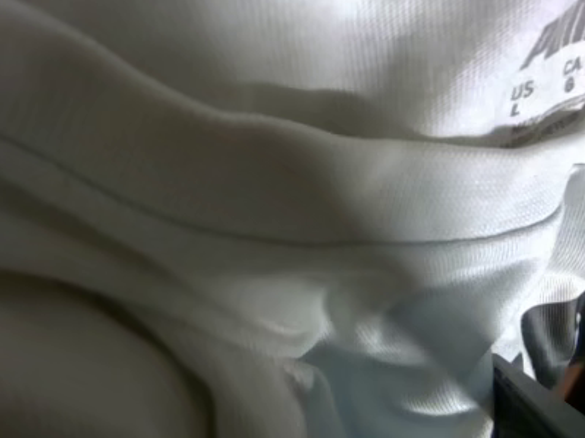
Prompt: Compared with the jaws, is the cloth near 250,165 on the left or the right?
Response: left

